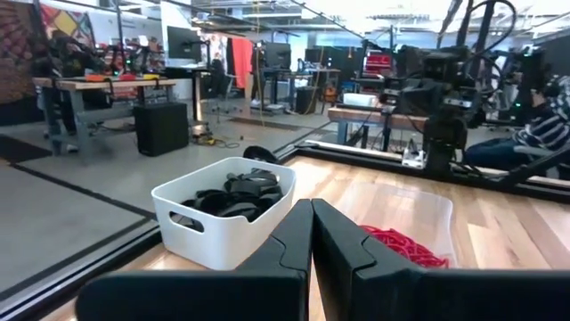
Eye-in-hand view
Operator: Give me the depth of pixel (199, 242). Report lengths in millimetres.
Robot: 346mm
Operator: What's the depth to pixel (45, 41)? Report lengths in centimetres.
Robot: 334.3cm
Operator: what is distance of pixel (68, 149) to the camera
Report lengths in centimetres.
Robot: 359.3cm
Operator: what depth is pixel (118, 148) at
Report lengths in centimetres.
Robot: 375.2cm
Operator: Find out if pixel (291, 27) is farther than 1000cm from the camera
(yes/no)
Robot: no
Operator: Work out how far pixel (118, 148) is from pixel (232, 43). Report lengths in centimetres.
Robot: 239.1cm
